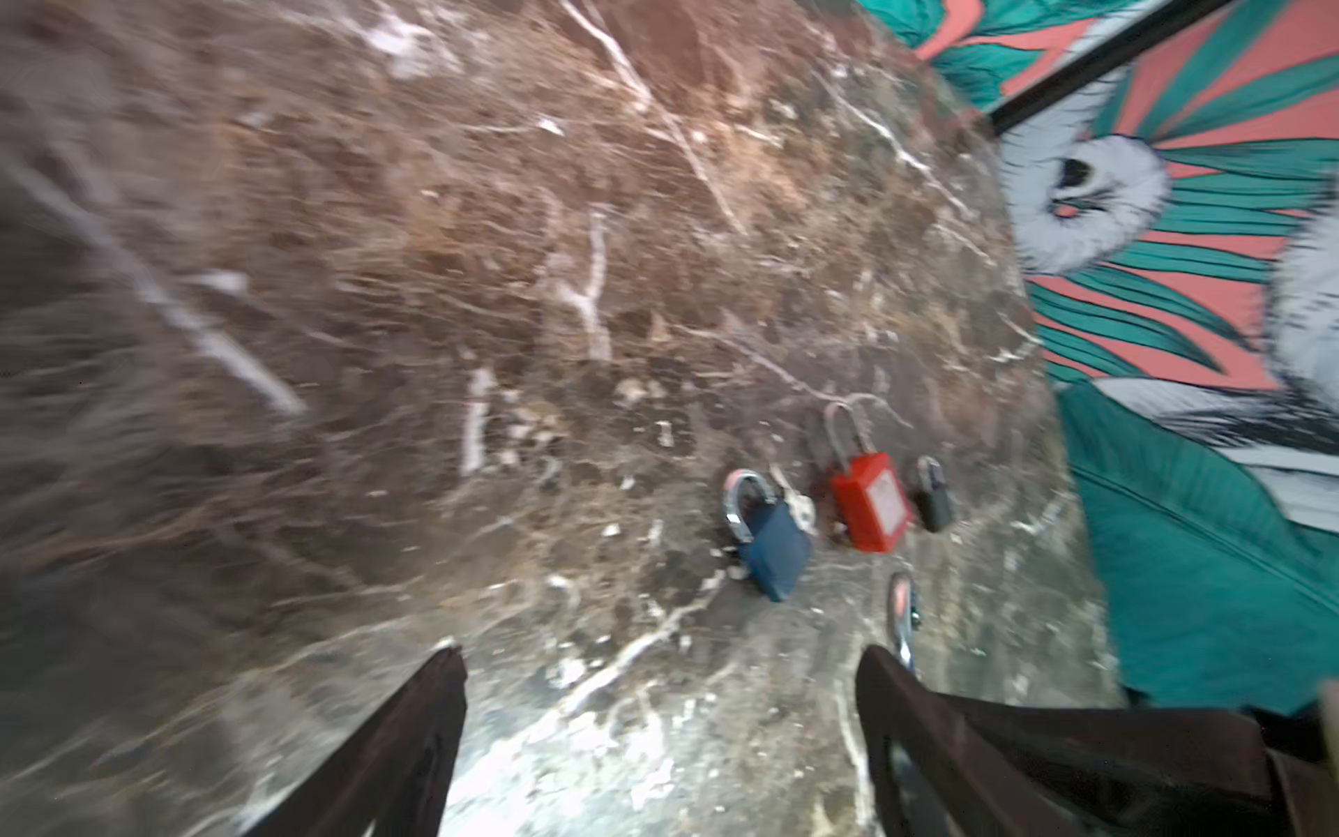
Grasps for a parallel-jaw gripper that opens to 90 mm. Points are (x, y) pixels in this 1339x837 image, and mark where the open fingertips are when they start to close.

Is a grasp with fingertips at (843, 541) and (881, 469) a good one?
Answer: Yes

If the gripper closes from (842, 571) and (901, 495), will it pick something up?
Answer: Yes

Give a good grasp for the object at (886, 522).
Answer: [[826, 467], [873, 568]]

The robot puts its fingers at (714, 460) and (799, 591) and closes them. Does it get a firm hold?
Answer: Yes

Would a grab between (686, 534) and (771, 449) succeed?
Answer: No

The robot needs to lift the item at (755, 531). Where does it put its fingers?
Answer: [[728, 601], [798, 495]]

